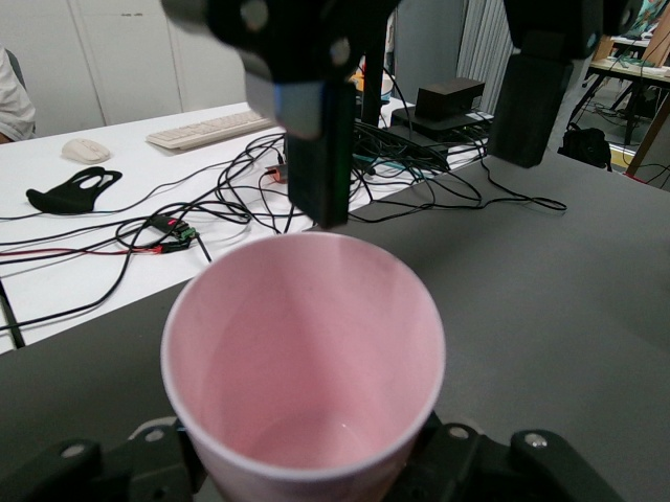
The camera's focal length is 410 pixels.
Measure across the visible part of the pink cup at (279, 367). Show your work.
Physical size ≈ 6.6 cm
Edges: (161, 367), (444, 367)
Size in the image = 444 - 161 = 283 px
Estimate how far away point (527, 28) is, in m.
0.18
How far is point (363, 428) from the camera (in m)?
0.17
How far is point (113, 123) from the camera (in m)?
1.96
